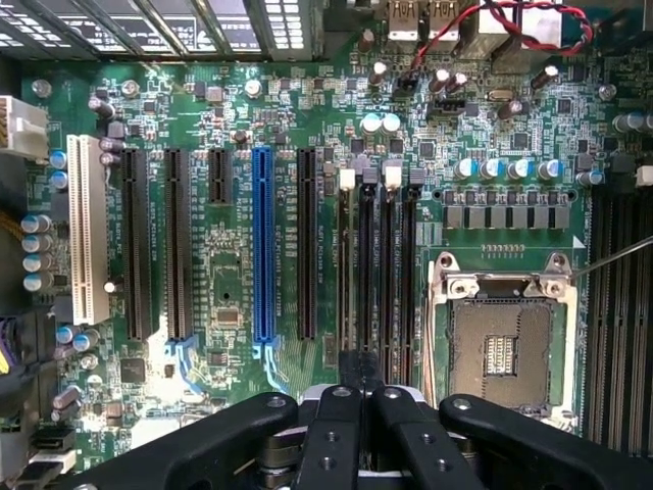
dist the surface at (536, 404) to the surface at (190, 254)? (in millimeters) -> Straight line: 185 millimeters.
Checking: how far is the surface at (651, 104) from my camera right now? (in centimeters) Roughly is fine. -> 19 centimeters or so.
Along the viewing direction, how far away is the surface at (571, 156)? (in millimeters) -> It's 193 millimeters away.
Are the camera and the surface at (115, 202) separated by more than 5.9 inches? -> yes
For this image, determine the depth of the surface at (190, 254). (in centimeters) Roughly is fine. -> Maybe 19 centimeters.
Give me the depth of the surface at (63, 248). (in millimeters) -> Estimated at 190 millimeters.
